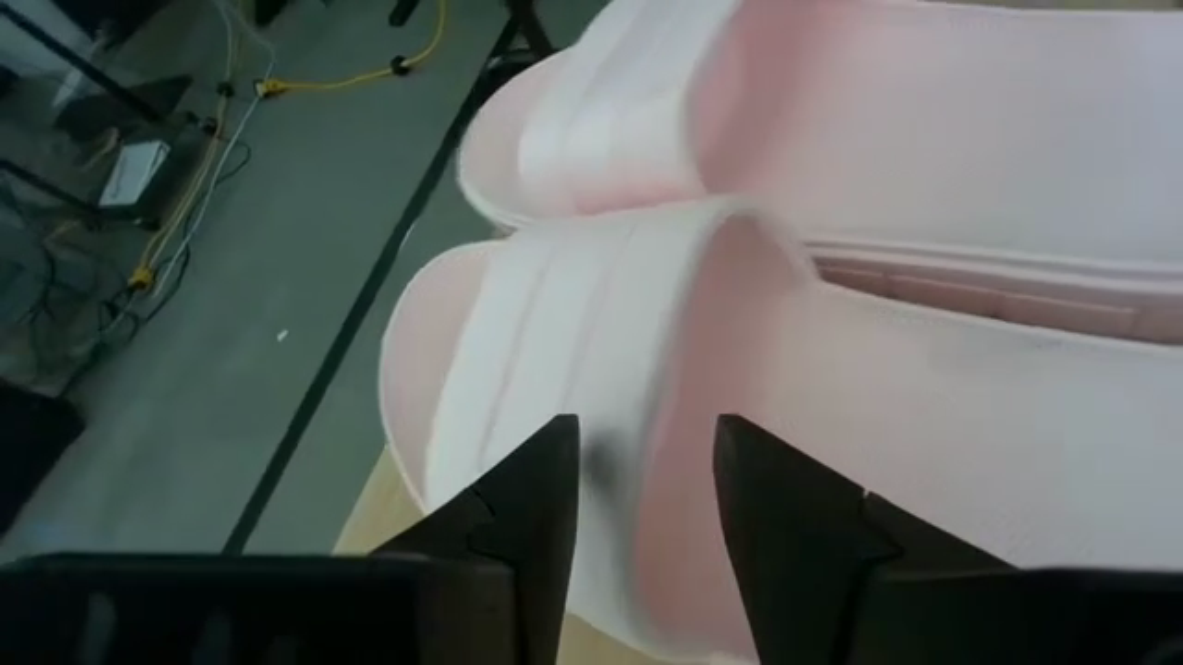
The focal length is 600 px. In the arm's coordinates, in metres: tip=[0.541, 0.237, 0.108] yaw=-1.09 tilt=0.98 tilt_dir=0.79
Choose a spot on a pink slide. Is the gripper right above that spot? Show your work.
Pink slide: at (647, 320)
Spot straight below the gripper: (652, 444)
Error right in the image ~ 0.004 m
Error up in the image ~ 0.021 m
Image right, in the arm's axes = (cos(yaw), sin(yaw)) = (cos(-1.09), sin(-1.09)) = (0.462, -0.887)
Image up, in the arm's axes = (-sin(yaw), cos(yaw)) = (0.887, 0.462)
Move = error right * image right + error up * image up = 0.004 * (0.462, -0.887) + 0.021 * (0.887, 0.462) = (0.020, 0.006) m
Target = tip + move = (0.541, 0.237) + (0.020, 0.006) = (0.561, 0.243) m
Length of the move = sqrt(0.020**2 + 0.006**2) = 0.021 m
Lined up (within 0.02 m)? 0.021 >= 0.02, so no
